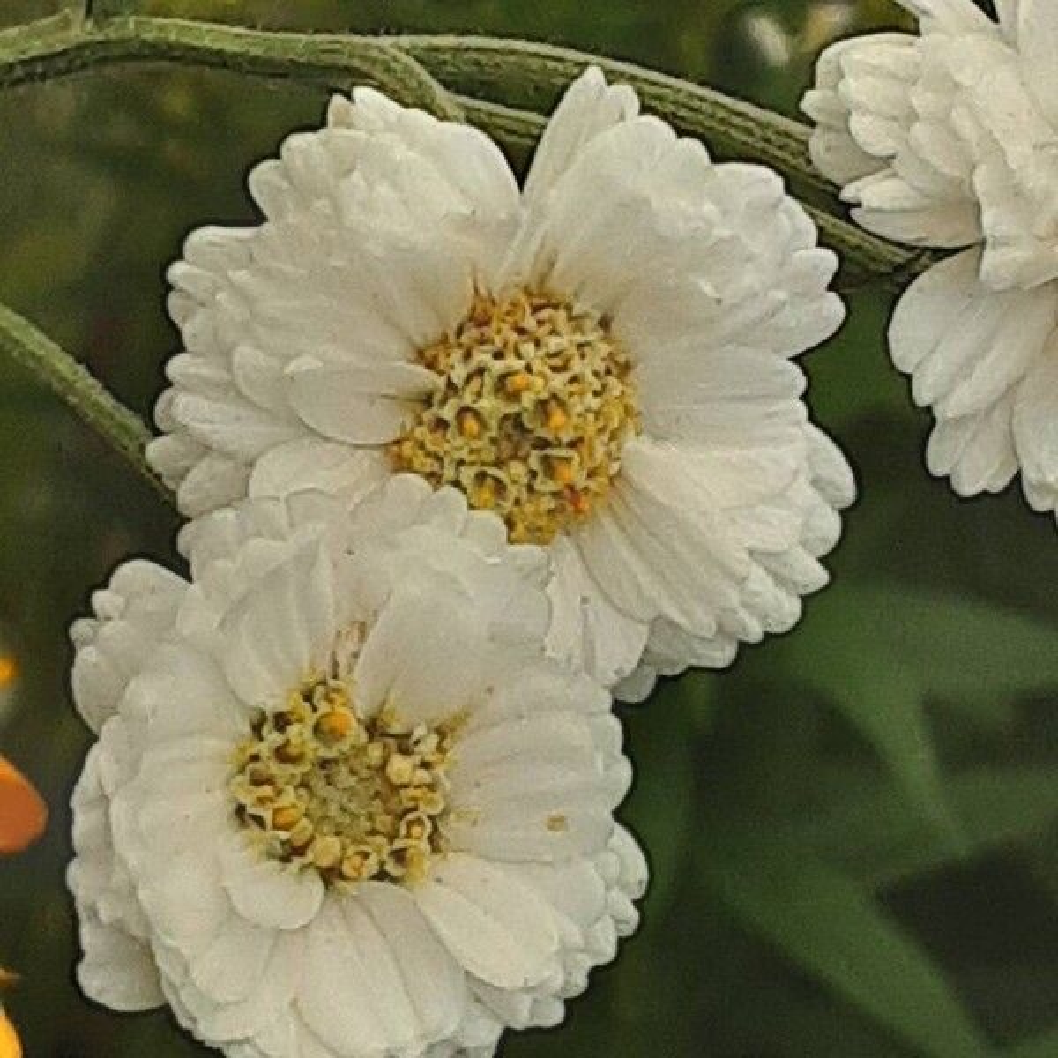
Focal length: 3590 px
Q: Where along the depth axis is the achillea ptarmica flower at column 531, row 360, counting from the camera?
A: 80 mm
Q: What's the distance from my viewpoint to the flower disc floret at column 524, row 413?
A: 80 mm
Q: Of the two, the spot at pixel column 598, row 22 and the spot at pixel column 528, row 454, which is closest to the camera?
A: The spot at pixel column 528, row 454
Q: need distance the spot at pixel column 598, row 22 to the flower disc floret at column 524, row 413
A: 41 mm
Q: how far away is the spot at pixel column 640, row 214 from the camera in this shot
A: 78 mm
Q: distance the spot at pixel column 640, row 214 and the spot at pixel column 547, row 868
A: 15 mm
